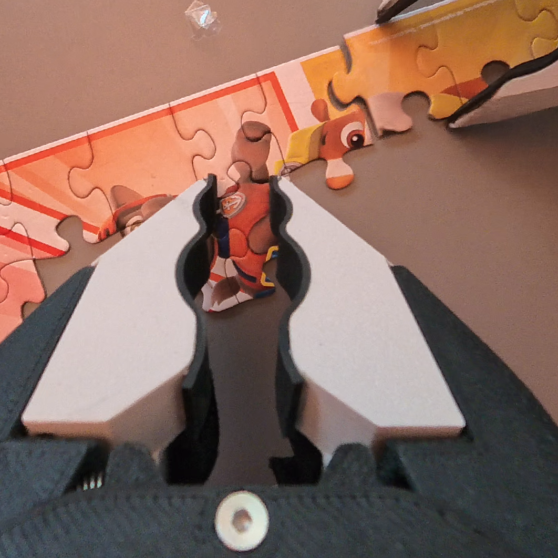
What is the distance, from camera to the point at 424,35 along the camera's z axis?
5.96 inches

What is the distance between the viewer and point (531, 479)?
2.51 inches

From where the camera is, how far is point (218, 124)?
14.9 cm

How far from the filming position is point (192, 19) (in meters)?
0.14

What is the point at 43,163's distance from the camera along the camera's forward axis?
0.14m

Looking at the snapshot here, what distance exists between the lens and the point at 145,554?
0.05 meters

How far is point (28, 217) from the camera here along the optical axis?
0.481ft

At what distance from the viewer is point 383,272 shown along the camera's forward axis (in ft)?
0.31

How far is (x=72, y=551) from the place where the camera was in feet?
0.16
